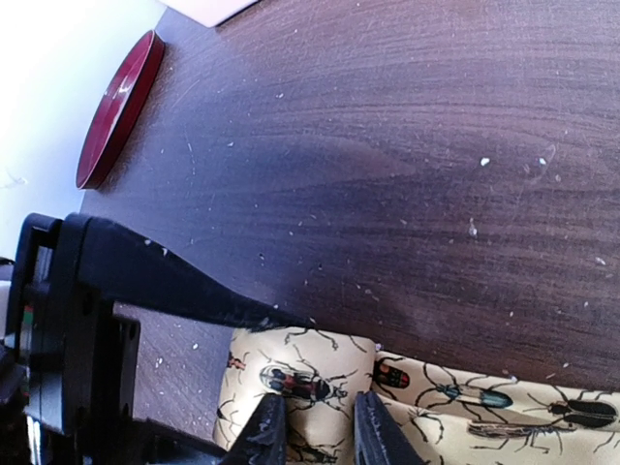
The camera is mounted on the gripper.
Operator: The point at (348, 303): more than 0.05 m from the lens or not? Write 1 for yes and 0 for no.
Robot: 1
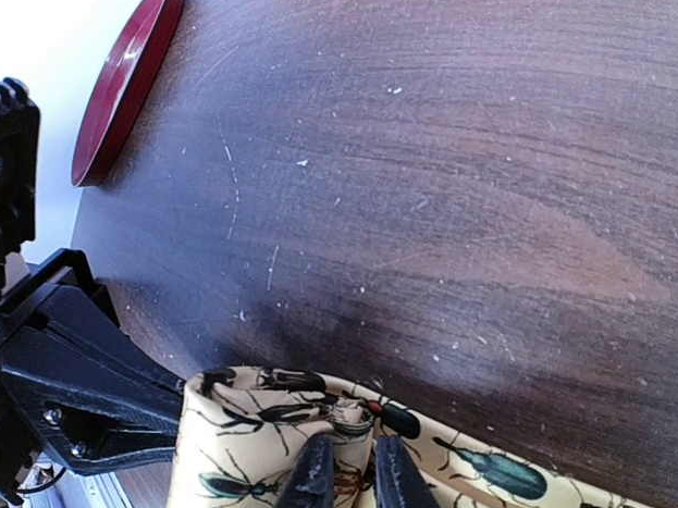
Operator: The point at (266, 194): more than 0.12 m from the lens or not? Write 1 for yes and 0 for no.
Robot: 1
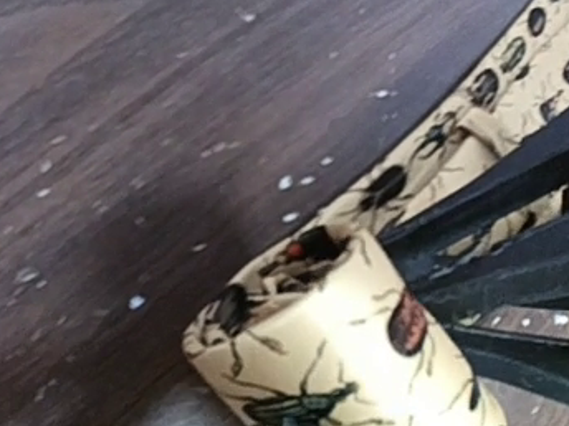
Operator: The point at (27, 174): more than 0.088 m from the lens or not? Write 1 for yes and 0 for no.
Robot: 1
